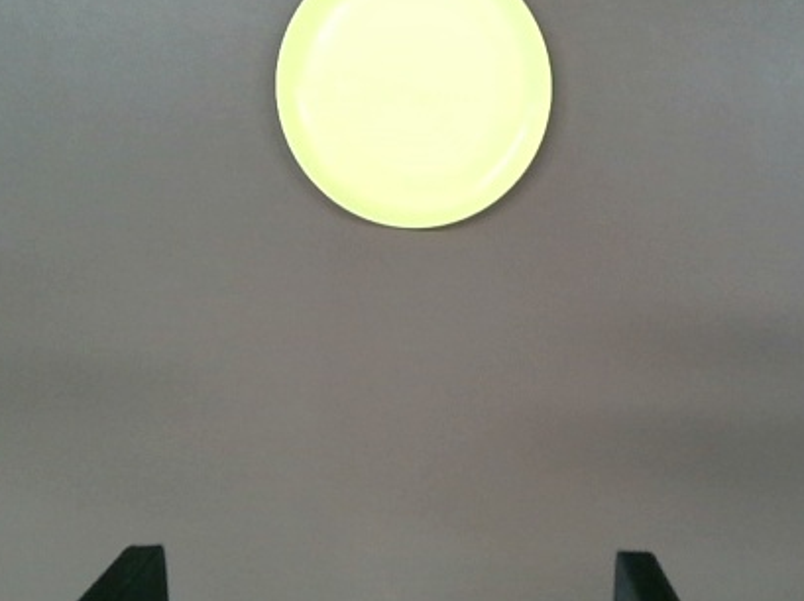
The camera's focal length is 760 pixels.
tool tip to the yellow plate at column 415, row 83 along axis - 38.0 cm
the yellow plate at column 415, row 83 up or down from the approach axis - up
